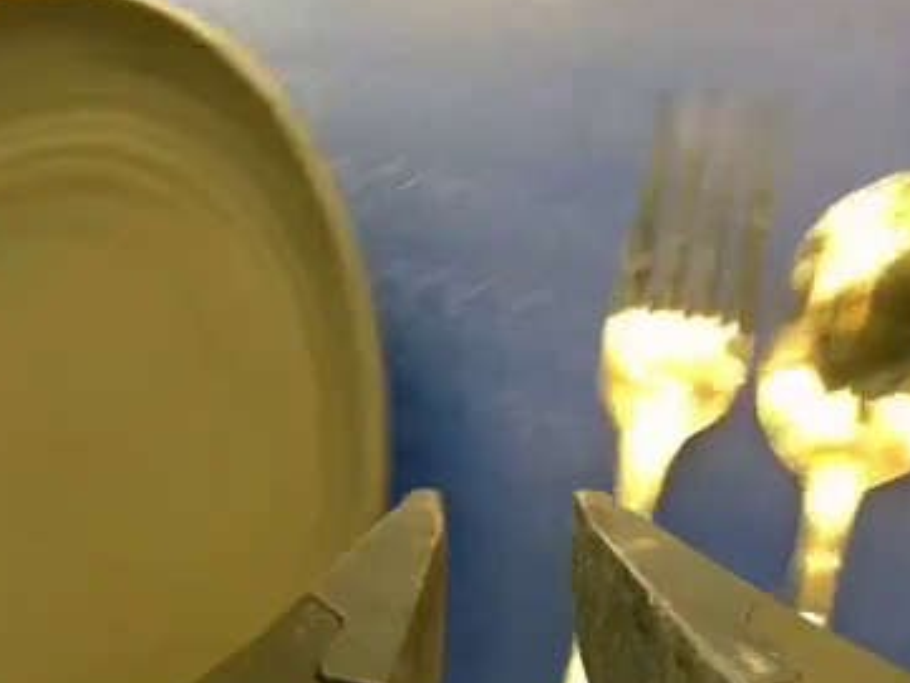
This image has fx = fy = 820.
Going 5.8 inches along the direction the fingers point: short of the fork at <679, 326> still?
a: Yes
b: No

b: No

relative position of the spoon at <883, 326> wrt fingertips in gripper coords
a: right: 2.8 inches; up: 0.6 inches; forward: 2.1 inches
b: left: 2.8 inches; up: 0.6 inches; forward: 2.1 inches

a: right: 2.8 inches; up: 0.6 inches; forward: 2.1 inches

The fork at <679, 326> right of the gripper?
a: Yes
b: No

a: Yes

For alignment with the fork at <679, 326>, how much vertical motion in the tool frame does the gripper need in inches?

Up: 0.4 inches

